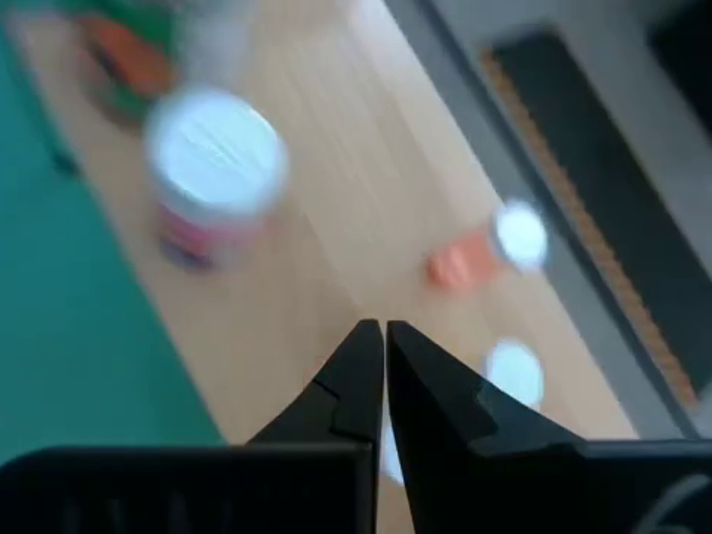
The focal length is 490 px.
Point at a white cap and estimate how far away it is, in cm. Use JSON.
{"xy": [217, 150], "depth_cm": 14.4}
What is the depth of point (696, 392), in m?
1.626
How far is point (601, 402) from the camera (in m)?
0.267
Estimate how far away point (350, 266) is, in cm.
23.5
